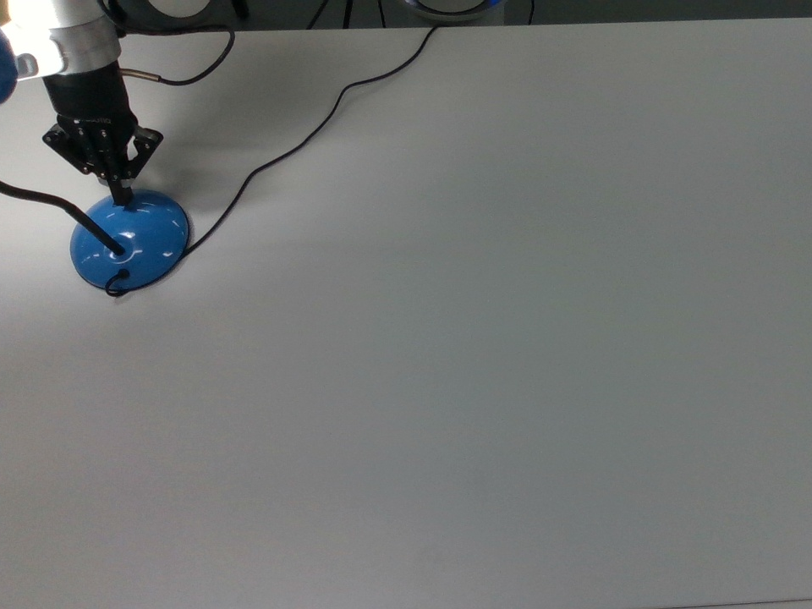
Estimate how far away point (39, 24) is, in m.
0.712
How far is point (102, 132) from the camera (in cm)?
81.7
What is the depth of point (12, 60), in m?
0.713
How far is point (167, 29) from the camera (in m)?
0.710
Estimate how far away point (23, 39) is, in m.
0.718
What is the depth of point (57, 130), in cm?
83.5
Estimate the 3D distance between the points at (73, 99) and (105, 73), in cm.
4.2
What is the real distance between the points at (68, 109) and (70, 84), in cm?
3.1
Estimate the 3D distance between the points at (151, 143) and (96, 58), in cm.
10.8
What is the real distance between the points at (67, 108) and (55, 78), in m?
0.031
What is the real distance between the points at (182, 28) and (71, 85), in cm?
14.6
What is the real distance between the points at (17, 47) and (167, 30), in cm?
14.5
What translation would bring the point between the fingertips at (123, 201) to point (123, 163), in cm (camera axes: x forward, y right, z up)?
-2.9, 1.5, 4.0
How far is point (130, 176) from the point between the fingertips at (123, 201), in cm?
5.7
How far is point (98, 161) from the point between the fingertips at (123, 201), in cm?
6.7
